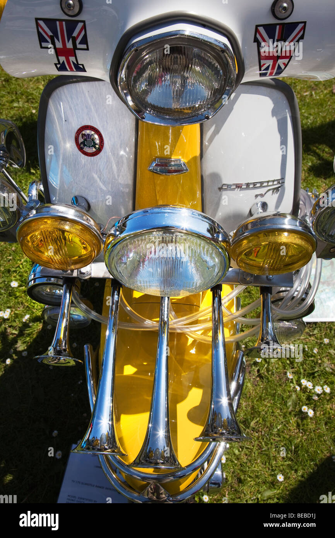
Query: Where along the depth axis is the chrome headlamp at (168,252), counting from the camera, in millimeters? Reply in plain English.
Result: Along the camera's viewing axis, the chrome headlamp at (168,252) is 746 mm out.
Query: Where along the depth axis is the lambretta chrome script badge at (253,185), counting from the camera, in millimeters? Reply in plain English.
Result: Along the camera's viewing axis, the lambretta chrome script badge at (253,185) is 1024 mm out.
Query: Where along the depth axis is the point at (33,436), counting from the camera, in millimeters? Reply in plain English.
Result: Along the camera's viewing axis, the point at (33,436) is 1294 mm out.
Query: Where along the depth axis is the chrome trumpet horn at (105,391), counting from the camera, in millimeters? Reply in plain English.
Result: Along the camera's viewing axis, the chrome trumpet horn at (105,391) is 830 mm out.
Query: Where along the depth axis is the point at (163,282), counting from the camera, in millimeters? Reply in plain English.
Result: Along the camera's viewing axis, the point at (163,282) is 796 mm out.
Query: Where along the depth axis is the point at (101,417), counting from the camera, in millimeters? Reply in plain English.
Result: Along the camera's viewing axis, the point at (101,417) is 813 mm out.
